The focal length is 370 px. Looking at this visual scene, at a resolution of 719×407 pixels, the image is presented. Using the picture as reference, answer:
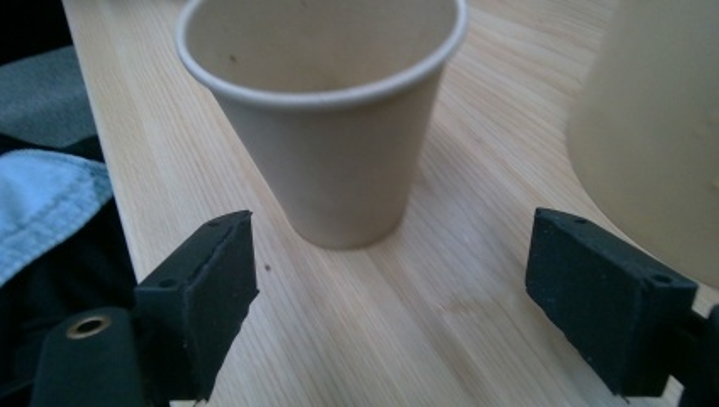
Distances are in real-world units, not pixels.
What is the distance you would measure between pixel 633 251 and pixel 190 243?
0.090m

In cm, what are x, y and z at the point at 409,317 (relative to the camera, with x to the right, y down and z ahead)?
(1.8, 4.1, 13.1)

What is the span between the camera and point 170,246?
0.498 ft

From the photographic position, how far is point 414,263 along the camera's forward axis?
0.468 ft

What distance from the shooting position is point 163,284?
0.206 feet

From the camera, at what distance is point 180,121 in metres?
0.196

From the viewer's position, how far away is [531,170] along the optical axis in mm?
165

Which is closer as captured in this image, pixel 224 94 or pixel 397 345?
pixel 224 94

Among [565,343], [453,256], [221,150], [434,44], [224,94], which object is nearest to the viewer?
[224,94]

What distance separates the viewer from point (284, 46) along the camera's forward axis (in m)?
0.121

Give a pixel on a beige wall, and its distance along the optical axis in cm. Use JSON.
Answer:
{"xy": [652, 128], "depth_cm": 11.9}

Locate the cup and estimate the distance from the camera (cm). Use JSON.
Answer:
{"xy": [328, 128], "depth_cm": 7.9}

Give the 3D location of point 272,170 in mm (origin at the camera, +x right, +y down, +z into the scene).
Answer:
(-24, -9, 103)

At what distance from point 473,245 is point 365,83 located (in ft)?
0.246

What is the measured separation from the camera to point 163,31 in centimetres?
25.1

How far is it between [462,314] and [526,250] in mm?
38

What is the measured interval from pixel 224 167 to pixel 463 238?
0.114 metres

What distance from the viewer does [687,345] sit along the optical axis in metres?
0.062

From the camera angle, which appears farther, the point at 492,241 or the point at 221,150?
the point at 221,150
